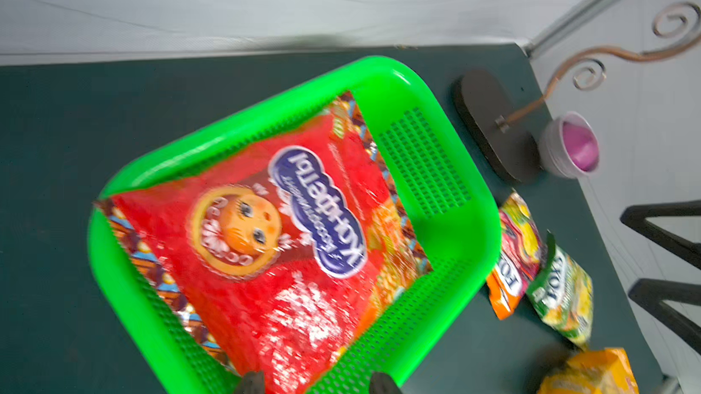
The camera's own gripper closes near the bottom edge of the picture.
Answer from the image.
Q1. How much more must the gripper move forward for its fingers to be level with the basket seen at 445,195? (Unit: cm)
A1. About 28.0cm

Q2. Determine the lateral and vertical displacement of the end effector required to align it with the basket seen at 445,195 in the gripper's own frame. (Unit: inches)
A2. 6.4in right, 1.5in down

